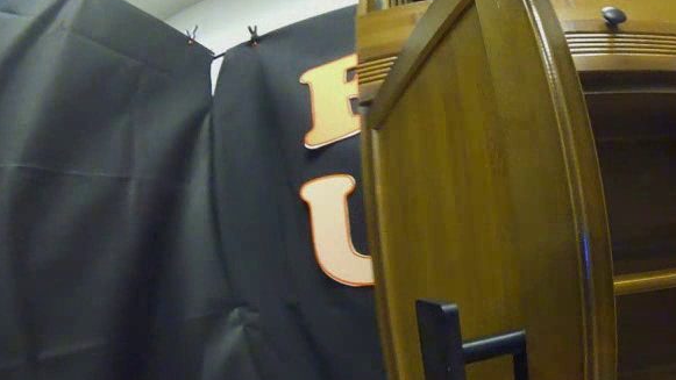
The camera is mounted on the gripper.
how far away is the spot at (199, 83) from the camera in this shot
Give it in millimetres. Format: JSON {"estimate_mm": 1173}
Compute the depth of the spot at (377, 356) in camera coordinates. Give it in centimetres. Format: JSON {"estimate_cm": 87.7}
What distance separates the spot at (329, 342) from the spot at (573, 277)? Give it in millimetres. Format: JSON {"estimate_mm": 968}
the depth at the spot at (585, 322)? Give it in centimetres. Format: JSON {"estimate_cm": 9.7}
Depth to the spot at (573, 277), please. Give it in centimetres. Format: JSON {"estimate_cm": 10.4}
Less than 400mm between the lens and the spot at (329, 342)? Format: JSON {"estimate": false}
